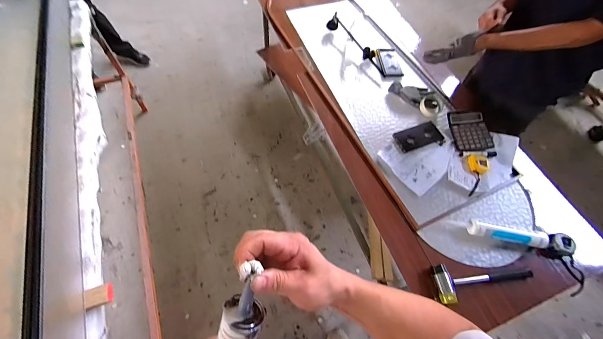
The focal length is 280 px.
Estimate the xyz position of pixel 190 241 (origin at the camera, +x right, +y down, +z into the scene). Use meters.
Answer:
(-0.639, 0.416, 1.592)

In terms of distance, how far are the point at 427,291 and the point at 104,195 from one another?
1.782 m

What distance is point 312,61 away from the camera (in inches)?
49.01

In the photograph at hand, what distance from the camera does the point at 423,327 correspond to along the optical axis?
370mm

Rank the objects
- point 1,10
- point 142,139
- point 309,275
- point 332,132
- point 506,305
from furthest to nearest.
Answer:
point 142,139
point 1,10
point 332,132
point 506,305
point 309,275

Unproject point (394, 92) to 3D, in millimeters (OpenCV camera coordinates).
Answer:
(384, -318, 1137)

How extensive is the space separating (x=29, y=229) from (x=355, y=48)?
131.5cm

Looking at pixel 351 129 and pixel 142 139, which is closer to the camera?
pixel 351 129

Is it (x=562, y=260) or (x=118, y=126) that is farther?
(x=118, y=126)

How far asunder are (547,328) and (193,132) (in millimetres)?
2387

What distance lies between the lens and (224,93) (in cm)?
217.5

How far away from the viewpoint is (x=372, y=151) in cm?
99.4

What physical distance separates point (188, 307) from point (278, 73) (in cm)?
152.0

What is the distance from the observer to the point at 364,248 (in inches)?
52.17

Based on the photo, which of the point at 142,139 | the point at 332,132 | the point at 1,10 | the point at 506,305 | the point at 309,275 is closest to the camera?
the point at 309,275

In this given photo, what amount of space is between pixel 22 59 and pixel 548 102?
1.984 metres

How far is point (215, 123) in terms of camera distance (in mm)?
2023

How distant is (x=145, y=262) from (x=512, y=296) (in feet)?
4.479

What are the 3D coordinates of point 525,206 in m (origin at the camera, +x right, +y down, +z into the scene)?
(0.749, 0.122, 0.920)

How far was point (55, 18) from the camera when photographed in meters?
1.172

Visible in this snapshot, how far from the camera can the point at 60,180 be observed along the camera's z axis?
0.812m

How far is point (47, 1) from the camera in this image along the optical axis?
123.3 centimetres

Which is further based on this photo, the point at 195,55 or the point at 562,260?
the point at 195,55
